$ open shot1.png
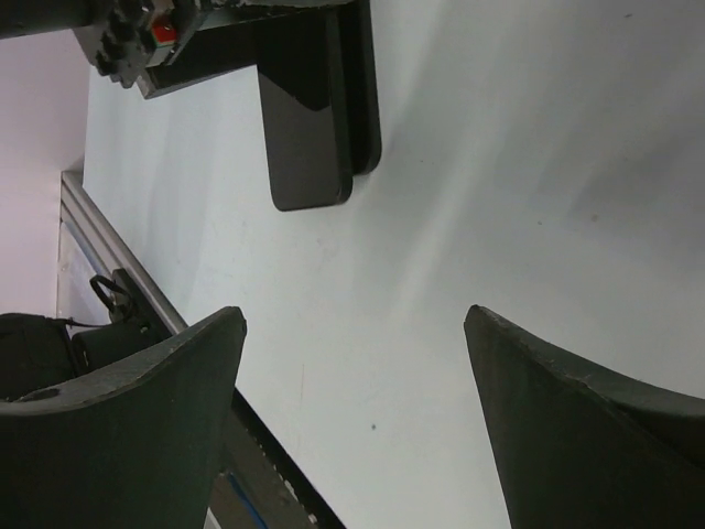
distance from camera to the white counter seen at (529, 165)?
17.6 centimetres
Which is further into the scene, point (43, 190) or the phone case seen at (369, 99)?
point (43, 190)
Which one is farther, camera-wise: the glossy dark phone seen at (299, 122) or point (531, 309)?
the glossy dark phone seen at (299, 122)
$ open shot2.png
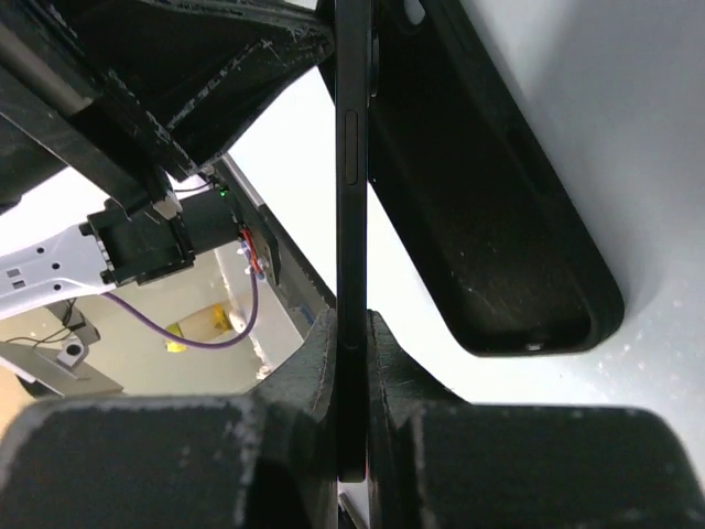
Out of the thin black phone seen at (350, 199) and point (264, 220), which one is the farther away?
point (264, 220)
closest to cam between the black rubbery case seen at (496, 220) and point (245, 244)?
the black rubbery case seen at (496, 220)
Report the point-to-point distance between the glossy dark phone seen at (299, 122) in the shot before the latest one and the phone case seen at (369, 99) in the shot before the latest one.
4.0 centimetres
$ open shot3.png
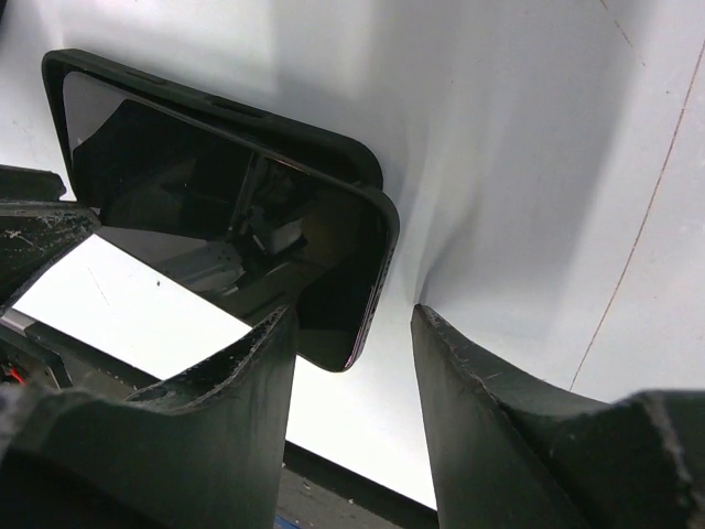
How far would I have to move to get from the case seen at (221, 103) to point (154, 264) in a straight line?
8.1 centimetres
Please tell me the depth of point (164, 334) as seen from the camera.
25.6 centimetres
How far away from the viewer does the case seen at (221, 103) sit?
15.5 centimetres
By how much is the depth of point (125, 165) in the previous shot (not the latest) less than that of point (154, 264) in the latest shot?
5.6 centimetres
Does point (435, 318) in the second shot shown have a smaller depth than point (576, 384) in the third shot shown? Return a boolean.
false
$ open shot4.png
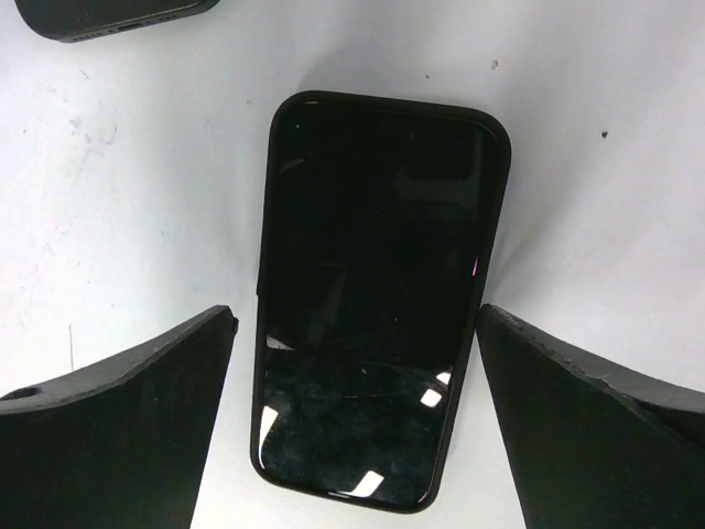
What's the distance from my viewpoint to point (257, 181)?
15.9 centimetres
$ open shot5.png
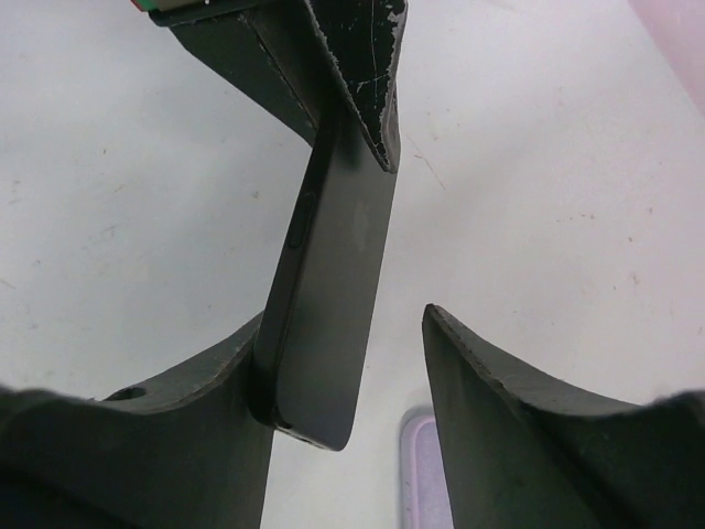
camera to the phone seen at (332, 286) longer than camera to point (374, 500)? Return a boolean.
false
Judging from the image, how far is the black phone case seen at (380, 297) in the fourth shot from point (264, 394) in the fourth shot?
6.2 centimetres
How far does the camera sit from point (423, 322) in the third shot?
13.0 centimetres
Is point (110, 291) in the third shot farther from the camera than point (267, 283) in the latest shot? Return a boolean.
true
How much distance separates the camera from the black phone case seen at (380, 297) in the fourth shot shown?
15.5 centimetres
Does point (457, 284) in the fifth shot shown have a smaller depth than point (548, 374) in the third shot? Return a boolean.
false
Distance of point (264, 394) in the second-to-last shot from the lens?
17.2 centimetres
